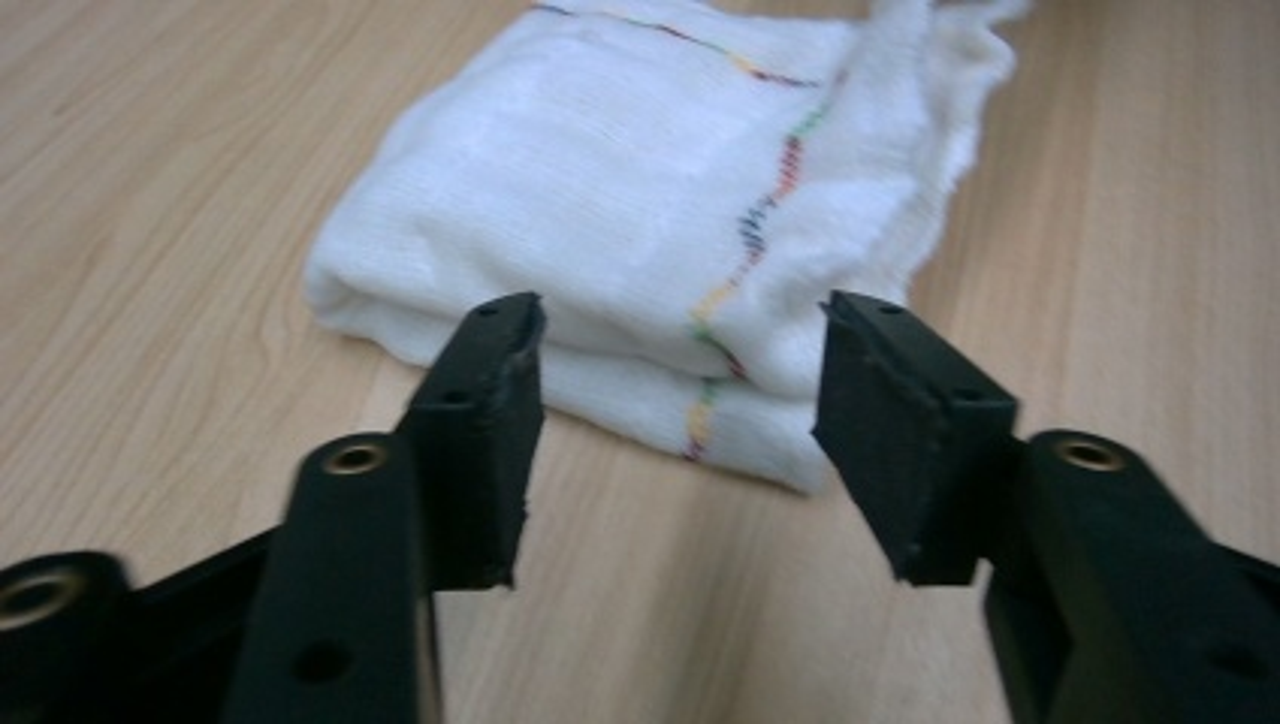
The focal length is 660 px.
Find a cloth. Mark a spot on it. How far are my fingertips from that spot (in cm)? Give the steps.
Where the fingertips would meet: at (669, 334), depth ≈ 10.8 cm
Cloth: at (680, 164), depth ≈ 16.1 cm
Ahead = object depth - fingertip depth = 16.1 - 10.8 = 5.3 cm
Right of the fingertips ≈ 0.5 cm
Down from the fingertips ≈ -4.4 cm
Straight-line distance = sqrt(ahead^2 + right^2 + down^2) = sqrt(5.3^2 + 0.5^2 + (-4.4)^2) = 6.9 cm
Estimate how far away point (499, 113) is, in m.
0.161
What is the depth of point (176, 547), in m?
0.153
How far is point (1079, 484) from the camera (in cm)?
6.7
